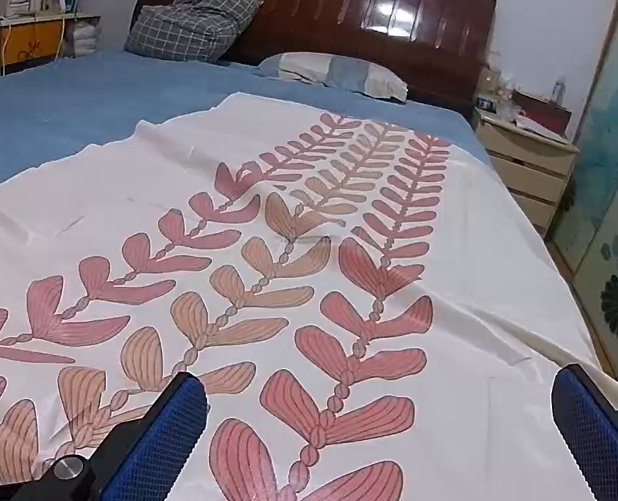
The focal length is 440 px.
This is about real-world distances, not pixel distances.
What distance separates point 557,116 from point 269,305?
6.511ft

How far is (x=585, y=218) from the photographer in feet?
5.391

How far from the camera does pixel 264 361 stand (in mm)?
315

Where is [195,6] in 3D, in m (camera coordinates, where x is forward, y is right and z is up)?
(1.758, -0.565, 1.119)

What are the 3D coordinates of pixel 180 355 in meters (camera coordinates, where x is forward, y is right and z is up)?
(0.314, -0.099, -0.078)

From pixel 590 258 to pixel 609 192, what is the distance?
289 millimetres

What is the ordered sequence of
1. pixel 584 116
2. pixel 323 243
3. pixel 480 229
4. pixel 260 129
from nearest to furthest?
pixel 323 243
pixel 480 229
pixel 260 129
pixel 584 116

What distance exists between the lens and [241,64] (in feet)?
6.218

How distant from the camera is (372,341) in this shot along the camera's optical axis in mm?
347

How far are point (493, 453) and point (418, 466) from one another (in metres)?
0.058

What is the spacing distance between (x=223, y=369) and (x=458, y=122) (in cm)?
152.6

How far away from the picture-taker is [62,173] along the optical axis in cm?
59.0

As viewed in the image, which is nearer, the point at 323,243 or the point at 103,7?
the point at 323,243

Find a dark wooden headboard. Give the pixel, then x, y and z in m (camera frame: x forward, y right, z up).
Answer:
(342,3), at (1.849, 0.121, 1.184)

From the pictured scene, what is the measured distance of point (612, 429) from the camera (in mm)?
74

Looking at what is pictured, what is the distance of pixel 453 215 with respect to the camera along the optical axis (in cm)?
67.5

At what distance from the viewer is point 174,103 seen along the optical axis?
106.3cm

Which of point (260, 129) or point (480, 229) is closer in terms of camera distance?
point (480, 229)
